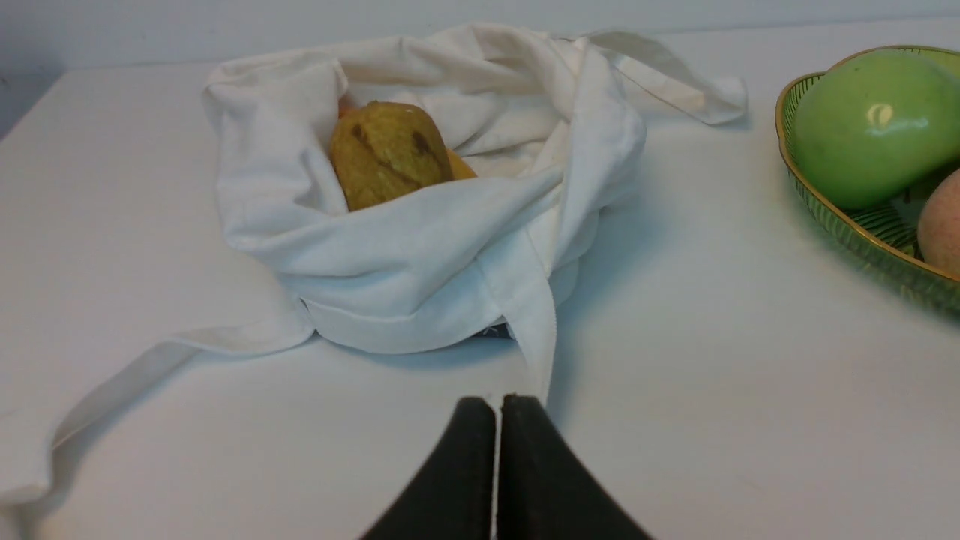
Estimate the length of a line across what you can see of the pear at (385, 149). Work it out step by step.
Actual span ≈ 4.8 cm
Edge pixels: (333, 167), (439, 132)
Span in the image = √((439 − 333)² + (167 − 132)²) = 112 px
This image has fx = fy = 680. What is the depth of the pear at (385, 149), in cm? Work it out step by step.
Depth = focal length × actual span ÷ span in the image = 680 × 4.8 ÷ 112 = 29.1 cm
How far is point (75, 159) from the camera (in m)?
0.439
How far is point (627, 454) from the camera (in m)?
0.263
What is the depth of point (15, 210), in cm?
39.9
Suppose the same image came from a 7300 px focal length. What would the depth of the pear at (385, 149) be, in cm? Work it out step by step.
Depth = focal length × actual span ÷ span in the image = 7300 × 4.8 ÷ 112 = 312.9 cm
